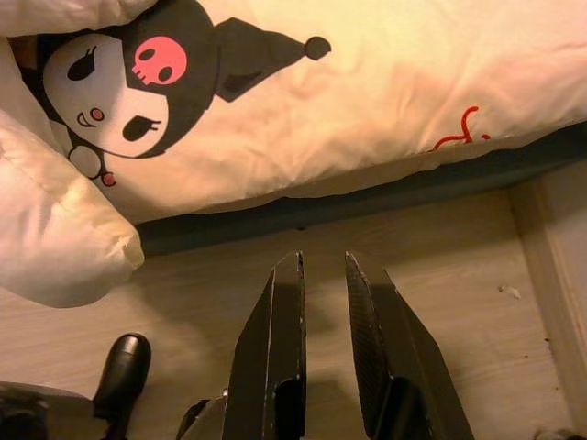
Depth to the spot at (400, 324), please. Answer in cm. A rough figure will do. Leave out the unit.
8

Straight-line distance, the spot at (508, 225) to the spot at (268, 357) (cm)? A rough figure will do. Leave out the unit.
87

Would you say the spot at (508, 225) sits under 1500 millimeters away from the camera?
yes

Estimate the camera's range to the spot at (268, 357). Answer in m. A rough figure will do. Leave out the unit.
0.07

